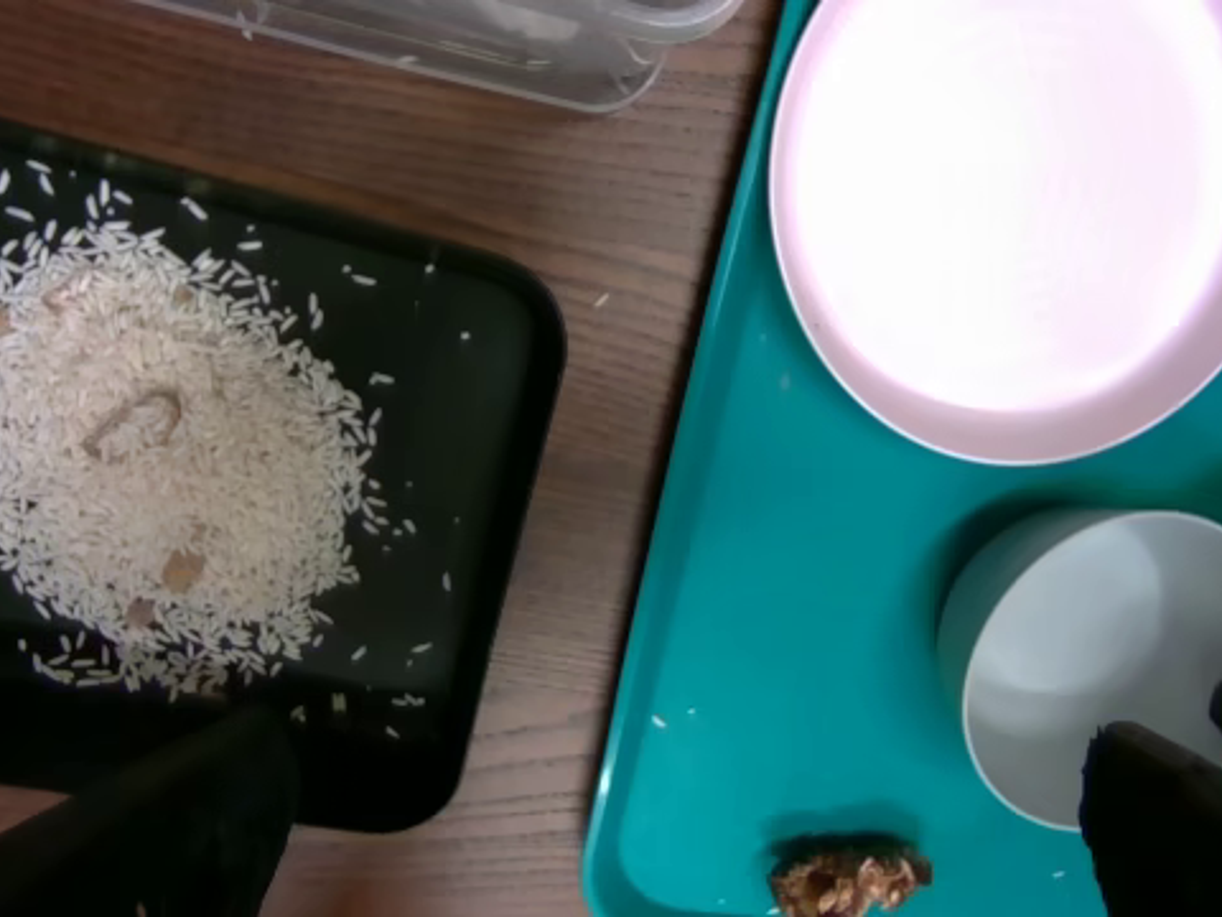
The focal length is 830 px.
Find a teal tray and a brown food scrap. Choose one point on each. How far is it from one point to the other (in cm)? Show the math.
Teal tray: at (782, 724), depth ≈ 32.1 cm
Brown food scrap: at (838, 877), depth ≈ 32.1 cm
Offset across the image ≈ 6.4 cm
Depth offset = 32.1 - 32.1 = 0.0 cm
Straight-line distance = sqrt(offset across the image^2 + depth offset^2) = sqrt(6.4^2 + 0.0^2) = 6.4 cm
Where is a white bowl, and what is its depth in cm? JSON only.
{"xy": [1111, 610], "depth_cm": 32.5}
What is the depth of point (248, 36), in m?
0.241
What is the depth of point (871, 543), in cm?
30.8
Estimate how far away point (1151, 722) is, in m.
0.334
